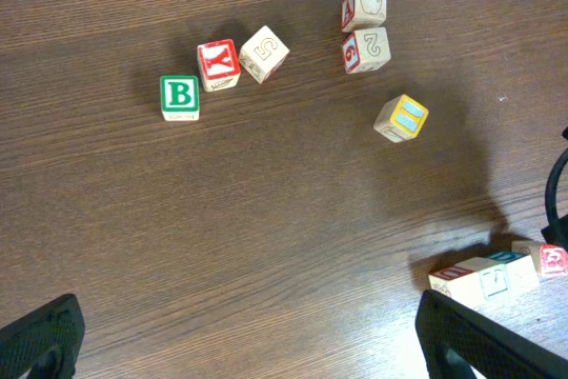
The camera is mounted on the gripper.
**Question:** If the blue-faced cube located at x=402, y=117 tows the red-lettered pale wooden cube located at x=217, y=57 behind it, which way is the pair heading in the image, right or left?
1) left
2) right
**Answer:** 2

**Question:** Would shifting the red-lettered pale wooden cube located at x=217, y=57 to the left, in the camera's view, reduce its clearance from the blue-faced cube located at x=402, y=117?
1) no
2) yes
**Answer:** 1

